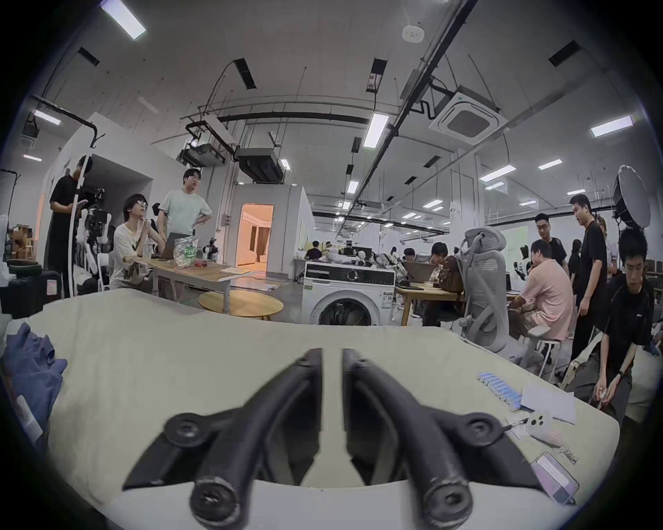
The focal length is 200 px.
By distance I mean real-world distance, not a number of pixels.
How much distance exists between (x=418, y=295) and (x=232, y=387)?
1.149m

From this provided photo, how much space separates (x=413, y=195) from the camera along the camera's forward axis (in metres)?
8.039

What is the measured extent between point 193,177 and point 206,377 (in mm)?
2227

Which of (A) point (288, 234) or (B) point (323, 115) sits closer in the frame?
(B) point (323, 115)

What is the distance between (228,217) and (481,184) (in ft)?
28.396

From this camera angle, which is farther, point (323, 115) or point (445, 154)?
point (445, 154)

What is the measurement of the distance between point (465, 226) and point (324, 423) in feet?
22.575

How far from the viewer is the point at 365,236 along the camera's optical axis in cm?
755.6

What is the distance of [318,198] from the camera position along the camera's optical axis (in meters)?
7.878

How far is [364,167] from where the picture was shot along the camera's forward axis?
751.3 cm

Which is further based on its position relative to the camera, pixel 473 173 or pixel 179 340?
pixel 473 173

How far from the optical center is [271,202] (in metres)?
5.927

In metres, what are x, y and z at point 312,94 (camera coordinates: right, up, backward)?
(-0.400, 3.582, -3.069)

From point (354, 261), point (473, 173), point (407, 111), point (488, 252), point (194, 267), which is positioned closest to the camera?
point (488, 252)

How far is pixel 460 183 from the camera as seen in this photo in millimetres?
5325

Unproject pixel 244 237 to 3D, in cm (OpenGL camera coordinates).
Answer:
(-297.8, 95.4, -628.7)

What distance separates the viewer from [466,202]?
5.328 metres

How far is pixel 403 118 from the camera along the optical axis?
2884 mm

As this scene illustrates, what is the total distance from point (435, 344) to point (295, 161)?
826.4cm

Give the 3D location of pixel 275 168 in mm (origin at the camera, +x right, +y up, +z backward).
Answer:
(-1630, 2817, -5129)

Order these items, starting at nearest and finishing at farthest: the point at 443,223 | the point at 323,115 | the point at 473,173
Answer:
the point at 323,115, the point at 473,173, the point at 443,223

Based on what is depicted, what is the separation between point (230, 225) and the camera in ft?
19.026

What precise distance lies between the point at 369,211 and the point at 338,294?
716.6 centimetres
